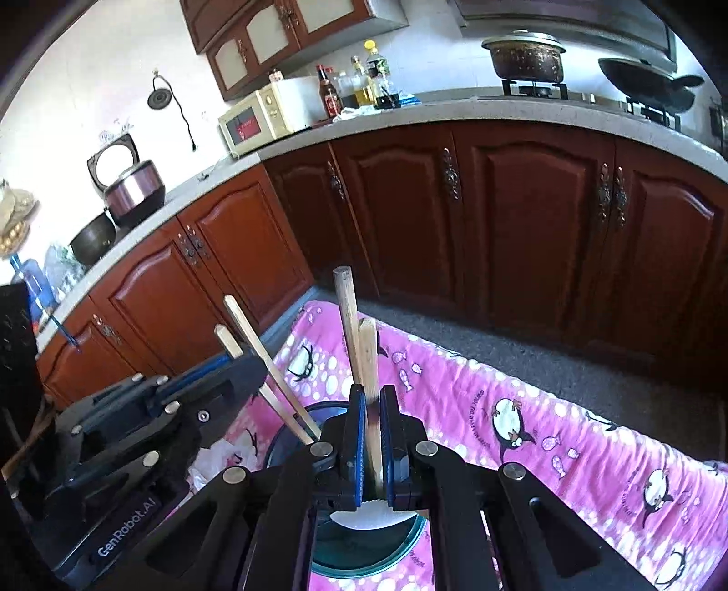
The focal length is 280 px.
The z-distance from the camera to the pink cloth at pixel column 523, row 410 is 23 centimeters.
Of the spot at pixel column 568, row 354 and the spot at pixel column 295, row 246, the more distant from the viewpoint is the spot at pixel column 295, row 246.
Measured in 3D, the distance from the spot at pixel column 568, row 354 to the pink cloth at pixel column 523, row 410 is 80 centimeters.
